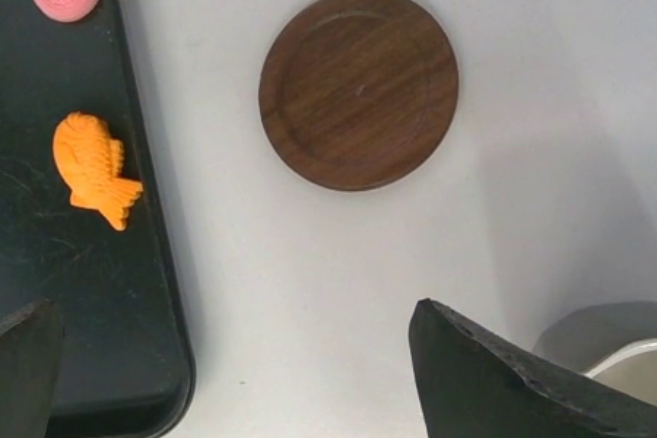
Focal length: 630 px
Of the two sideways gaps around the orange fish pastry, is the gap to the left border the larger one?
no
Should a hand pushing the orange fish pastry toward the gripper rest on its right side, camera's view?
no
